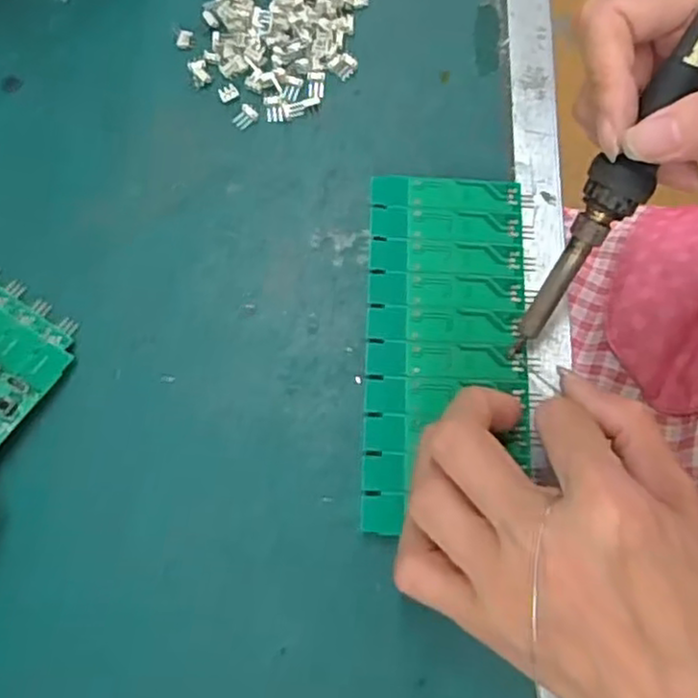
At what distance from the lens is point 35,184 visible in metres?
0.30

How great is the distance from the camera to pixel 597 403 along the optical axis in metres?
0.23

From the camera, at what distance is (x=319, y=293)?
0.939 ft

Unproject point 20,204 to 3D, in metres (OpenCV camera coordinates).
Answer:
(-0.137, -0.063, 0.302)

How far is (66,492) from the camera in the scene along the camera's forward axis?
0.28 metres

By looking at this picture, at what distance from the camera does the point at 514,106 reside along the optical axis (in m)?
0.29

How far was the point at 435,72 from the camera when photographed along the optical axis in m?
0.30

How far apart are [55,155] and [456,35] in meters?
0.19

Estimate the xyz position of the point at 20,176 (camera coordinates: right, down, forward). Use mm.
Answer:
(-139, -76, 306)

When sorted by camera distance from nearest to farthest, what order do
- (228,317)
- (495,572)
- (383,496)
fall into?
(495,572) → (383,496) → (228,317)

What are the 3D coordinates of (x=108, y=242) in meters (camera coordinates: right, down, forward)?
(-0.099, -0.046, 0.295)

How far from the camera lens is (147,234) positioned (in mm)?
295

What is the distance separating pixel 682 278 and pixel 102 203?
334 millimetres

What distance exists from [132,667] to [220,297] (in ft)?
0.45

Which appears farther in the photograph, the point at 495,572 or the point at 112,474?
the point at 112,474

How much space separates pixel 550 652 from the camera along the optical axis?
210 millimetres

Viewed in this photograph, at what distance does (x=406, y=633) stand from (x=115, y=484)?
0.12m

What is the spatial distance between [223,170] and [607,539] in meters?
0.21

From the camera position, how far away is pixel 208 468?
0.28 metres

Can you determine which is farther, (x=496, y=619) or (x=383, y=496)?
(x=383, y=496)

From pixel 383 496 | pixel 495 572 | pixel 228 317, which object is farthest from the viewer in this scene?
pixel 228 317

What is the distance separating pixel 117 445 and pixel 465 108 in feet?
0.66
